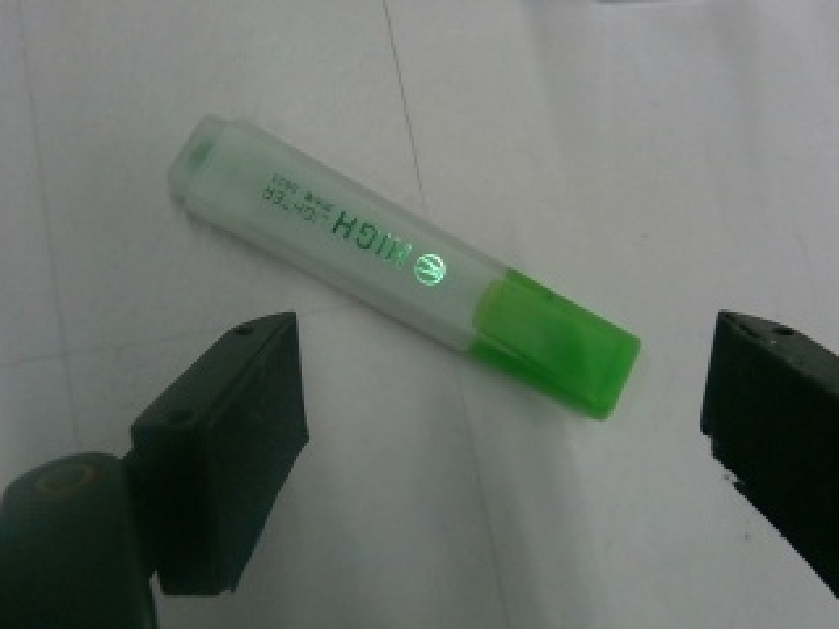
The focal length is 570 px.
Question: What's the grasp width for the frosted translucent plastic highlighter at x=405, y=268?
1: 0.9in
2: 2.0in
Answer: 1

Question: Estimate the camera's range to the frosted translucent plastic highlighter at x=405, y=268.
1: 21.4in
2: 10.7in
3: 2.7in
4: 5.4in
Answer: 4

